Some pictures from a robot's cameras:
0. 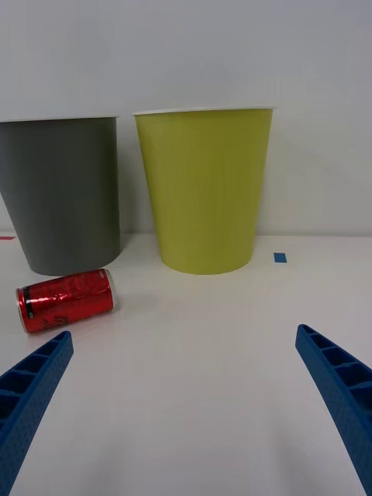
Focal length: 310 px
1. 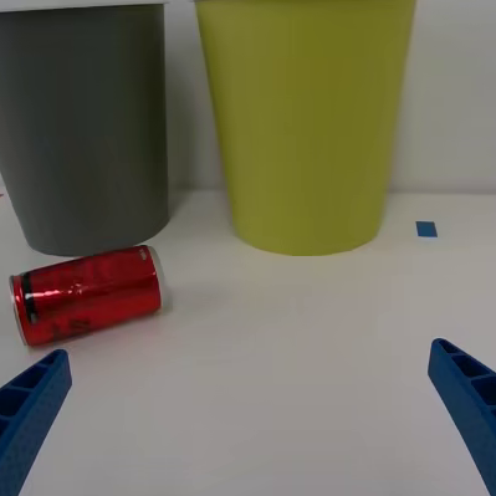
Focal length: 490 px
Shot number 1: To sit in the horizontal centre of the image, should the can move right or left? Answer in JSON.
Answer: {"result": "right"}
